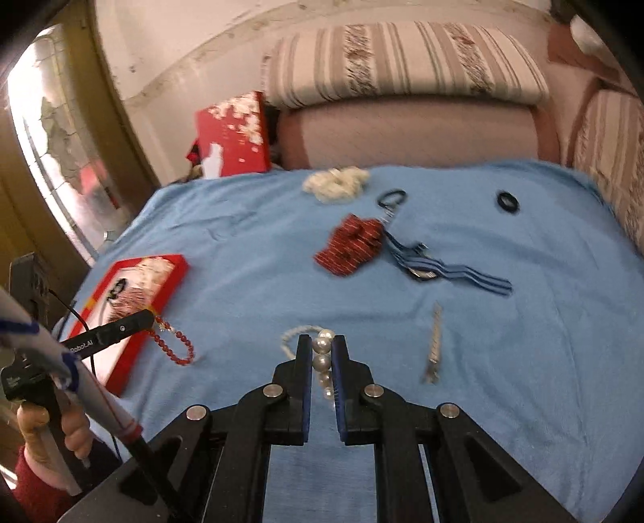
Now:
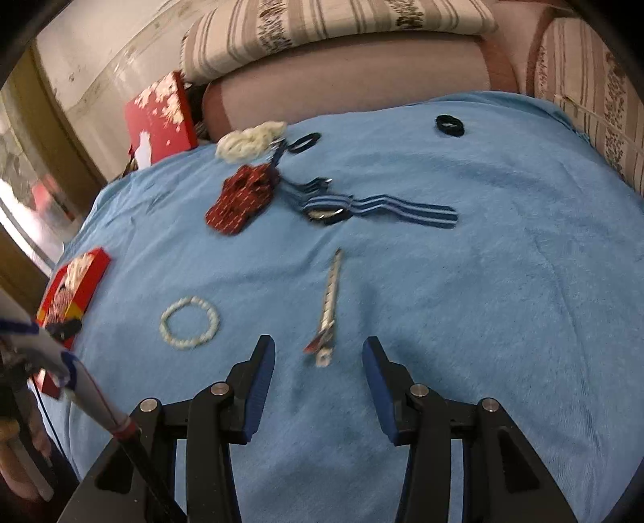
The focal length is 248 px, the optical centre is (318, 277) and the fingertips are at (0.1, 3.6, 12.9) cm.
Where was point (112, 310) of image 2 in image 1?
[205, 321]
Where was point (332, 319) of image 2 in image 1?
[439, 354]
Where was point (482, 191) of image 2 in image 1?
[528, 268]
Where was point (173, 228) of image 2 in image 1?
[274, 256]
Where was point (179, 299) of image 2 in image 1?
[299, 325]
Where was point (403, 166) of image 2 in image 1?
[475, 239]
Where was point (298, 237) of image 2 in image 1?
[403, 289]
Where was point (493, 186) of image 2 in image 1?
[536, 264]
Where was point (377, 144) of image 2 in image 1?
[452, 212]
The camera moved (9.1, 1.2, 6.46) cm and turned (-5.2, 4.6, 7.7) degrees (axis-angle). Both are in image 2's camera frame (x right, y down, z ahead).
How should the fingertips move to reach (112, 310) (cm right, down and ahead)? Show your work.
In image 1: (205, 321)
Lens distortion: too large to triangulate
Depth by eye ≈ 22.2 cm
Right of the camera ≈ -25.1 cm
Down from the camera ≈ 4.0 cm
From the fingertips = (right, down, depth) − fingertips = (-25.1, 4.0, 22.2) − (0.1, 3.6, 12.9) = (-25.2, 0.4, 9.3) cm
If I closed now, would that point be between the fingertips? no
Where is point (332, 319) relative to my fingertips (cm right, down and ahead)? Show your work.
In image 1: (439, 354)
Lens distortion: too large to triangulate
Depth by eye ≈ 15.0 cm
Right of the camera = (x − centre x) × depth ÷ focal length = (332 − 318) × 15.0 ÷ 248 = 0.8 cm
Down from the camera = (y − centre y) × depth ÷ focal length = (319 − 277) × 15.0 ÷ 248 = 2.5 cm
From the fingertips = (right, down, depth) − fingertips = (0.8, 2.5, 15.0) − (0.1, 3.6, 12.9) = (0.7, -1.1, 2.1) cm
If I closed now, would that point be between the fingertips? no
